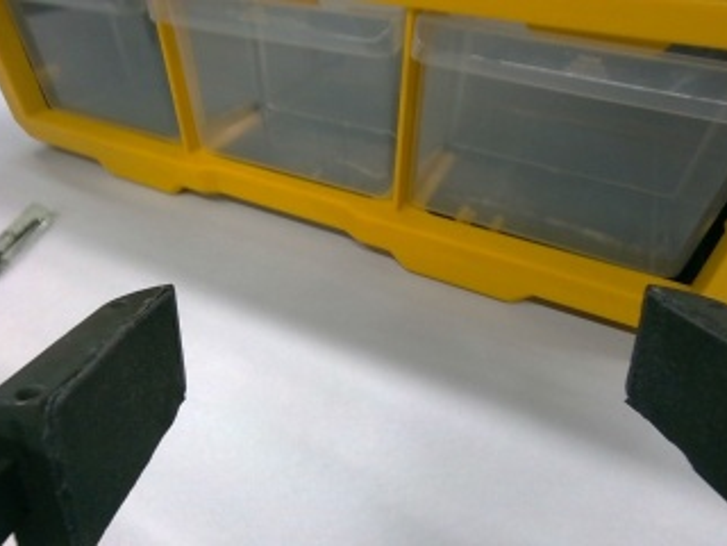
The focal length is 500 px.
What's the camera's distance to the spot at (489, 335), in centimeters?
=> 19.8 cm
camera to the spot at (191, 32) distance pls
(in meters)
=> 0.220 m
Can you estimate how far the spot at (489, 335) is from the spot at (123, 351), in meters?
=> 0.152 m
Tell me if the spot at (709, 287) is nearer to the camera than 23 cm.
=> yep
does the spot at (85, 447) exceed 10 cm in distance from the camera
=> nope
